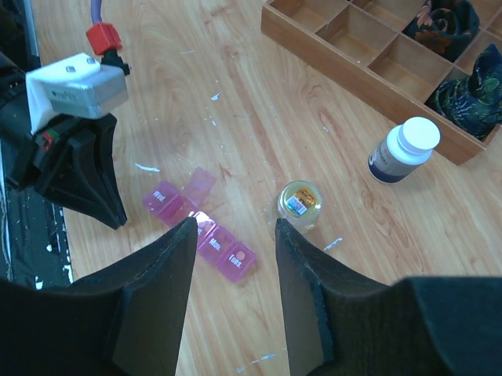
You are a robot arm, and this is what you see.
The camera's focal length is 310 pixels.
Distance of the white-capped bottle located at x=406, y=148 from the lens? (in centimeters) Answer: 32.0 cm
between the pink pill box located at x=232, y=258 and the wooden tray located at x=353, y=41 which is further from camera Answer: the wooden tray
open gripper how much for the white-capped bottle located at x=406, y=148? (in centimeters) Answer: 4.7 cm
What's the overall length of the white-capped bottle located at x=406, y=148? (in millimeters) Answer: 90 mm
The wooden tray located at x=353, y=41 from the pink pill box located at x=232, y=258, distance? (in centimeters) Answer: 37.5 cm
